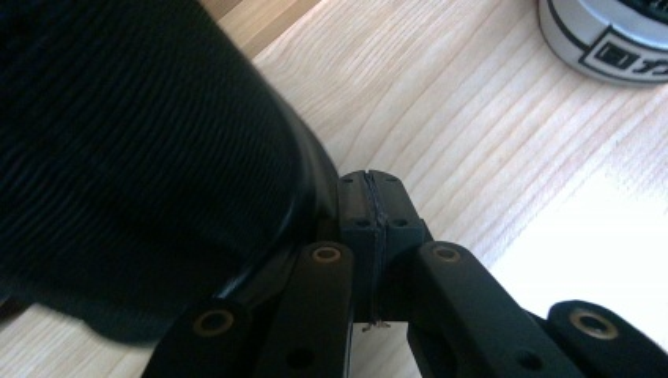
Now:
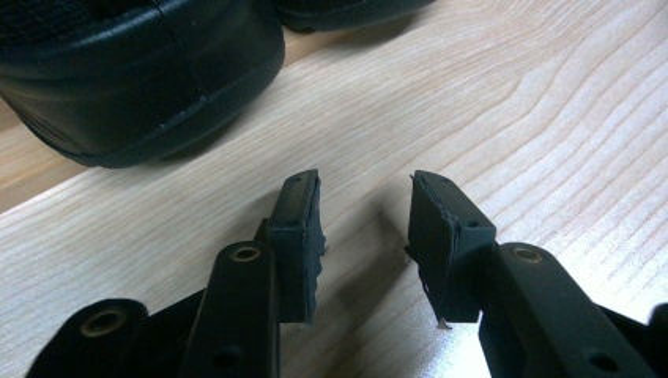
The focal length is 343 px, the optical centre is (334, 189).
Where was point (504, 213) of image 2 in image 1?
hidden
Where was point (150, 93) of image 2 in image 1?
moved
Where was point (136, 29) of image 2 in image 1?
moved
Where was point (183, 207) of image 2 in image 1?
[26, 341]
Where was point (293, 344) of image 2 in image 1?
out of view
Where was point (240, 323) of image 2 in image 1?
on the gripper
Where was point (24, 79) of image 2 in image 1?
on the gripper
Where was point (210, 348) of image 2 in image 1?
on the gripper
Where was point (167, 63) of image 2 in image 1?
moved
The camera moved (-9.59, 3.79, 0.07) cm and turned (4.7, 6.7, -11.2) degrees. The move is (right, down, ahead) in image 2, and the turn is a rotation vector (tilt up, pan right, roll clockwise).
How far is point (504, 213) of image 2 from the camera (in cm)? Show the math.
Same point in image 1: hidden, so can't triangulate
Depth ≈ 11.7 cm
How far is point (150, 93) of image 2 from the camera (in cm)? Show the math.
Same point in image 1: it moved, so can't triangulate
Depth ≈ 8.1 cm
